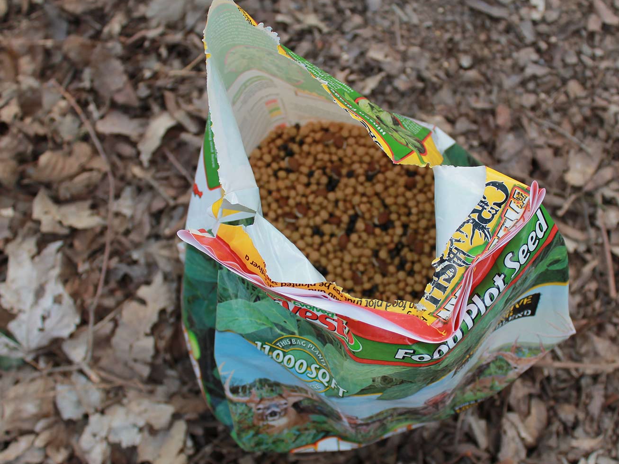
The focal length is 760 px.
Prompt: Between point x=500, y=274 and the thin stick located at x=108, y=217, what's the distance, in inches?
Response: roughly 14.2in

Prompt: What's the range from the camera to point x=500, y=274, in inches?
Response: roughly 19.0in

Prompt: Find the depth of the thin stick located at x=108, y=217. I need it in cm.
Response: roughly 66.6cm

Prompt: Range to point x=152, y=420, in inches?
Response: roughly 24.0in

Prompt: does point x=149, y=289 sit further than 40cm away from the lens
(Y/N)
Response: Y

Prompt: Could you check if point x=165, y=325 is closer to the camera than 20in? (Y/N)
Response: N

